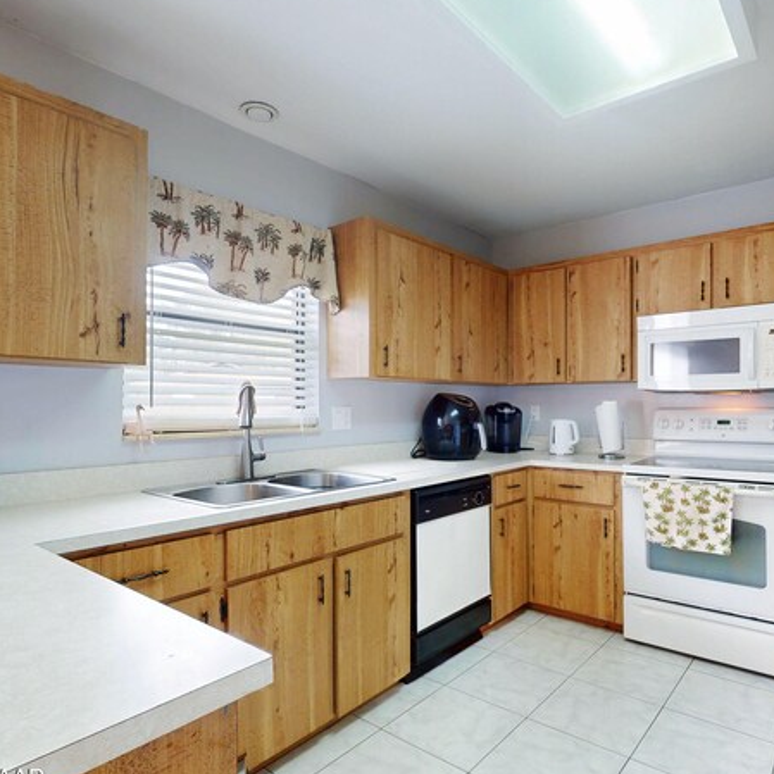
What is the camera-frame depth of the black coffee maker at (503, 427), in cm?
350.4
